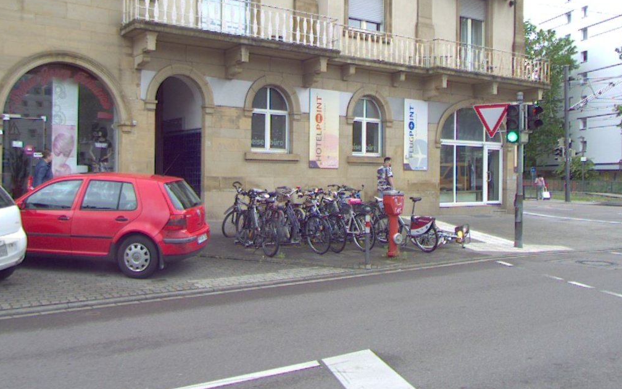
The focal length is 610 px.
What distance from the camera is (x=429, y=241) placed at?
1214 cm

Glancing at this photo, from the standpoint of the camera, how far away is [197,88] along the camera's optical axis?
15435 millimetres

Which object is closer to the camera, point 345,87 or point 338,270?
point 338,270

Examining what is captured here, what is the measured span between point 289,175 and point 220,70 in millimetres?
3494

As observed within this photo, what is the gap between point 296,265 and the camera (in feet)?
32.9

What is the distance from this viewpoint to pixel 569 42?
78447mm

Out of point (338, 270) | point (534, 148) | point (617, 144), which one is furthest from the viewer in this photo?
point (534, 148)

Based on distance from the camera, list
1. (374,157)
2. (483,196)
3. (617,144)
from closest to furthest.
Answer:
(374,157) → (483,196) → (617,144)

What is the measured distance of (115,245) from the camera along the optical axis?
859cm

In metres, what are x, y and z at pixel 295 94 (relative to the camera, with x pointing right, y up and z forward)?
(-0.48, 2.71, 17.19)

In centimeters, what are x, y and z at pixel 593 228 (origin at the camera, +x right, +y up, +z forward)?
(767, -88, 1757)

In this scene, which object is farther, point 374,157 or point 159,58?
point 374,157

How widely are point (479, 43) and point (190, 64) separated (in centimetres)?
1206

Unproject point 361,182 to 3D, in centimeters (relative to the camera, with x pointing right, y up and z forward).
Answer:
(154, 37, 1902)

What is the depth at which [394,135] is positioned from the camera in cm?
1982

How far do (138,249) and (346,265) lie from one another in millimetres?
3438

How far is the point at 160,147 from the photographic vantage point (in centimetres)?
1761

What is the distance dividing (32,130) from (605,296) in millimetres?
16084

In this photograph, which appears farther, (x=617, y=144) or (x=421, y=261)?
(x=617, y=144)

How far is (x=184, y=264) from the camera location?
948cm

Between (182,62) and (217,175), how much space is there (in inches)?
116

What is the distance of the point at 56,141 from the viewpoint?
13479 millimetres

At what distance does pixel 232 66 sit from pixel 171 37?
67.5 inches
